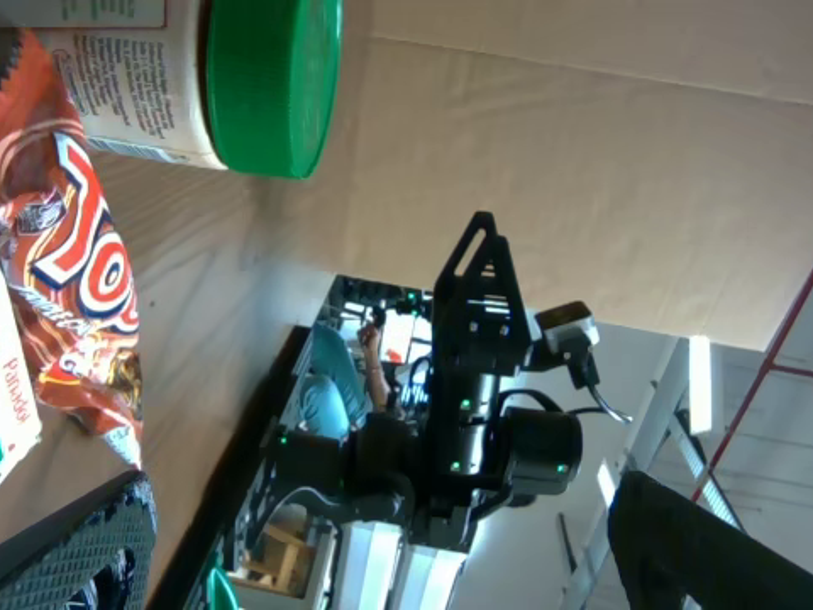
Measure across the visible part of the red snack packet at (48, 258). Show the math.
Physical size: about 3.1 cm
Endpoints: (6, 272), (119, 237)
Size in the image = sqrt((119 - 6)^2 + (272 - 237)^2) = 118 px
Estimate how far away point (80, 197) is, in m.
0.138
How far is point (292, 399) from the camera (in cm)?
58.0
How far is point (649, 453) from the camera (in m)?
3.878
